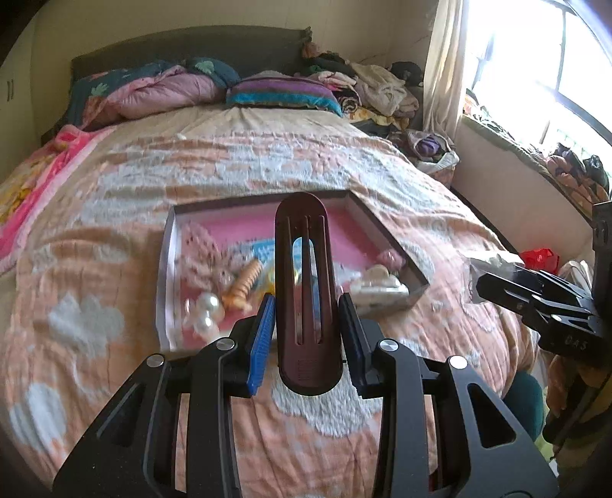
- So which is further, the spot at [201, 303] or the spot at [324, 171]?
- The spot at [324, 171]
- Tell me how far into the scene the spot at [224, 375] sits, measured from the camera.
- 6.6 cm
- What's the additional depth of the spot at [140, 238] compared with the spot at [280, 305]?
- 16.4 cm
